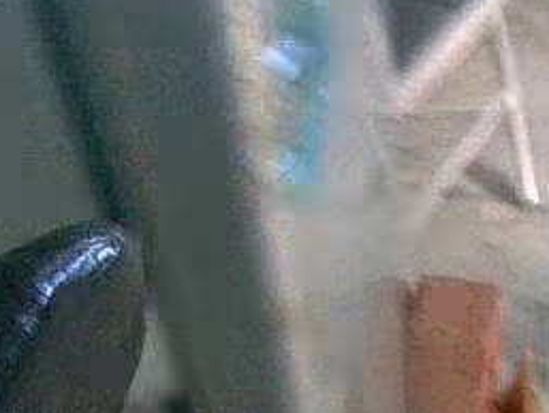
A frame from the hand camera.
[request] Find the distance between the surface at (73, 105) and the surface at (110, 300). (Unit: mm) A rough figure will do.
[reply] about 114 millimetres
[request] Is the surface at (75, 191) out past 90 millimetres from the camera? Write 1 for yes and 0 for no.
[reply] 1
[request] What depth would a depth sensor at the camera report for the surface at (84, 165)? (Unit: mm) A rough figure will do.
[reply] about 209 millimetres
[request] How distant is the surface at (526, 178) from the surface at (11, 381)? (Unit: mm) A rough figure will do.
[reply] about 1312 millimetres
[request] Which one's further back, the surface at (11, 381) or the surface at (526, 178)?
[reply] the surface at (526, 178)
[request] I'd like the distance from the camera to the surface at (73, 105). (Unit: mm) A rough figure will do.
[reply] about 199 millimetres
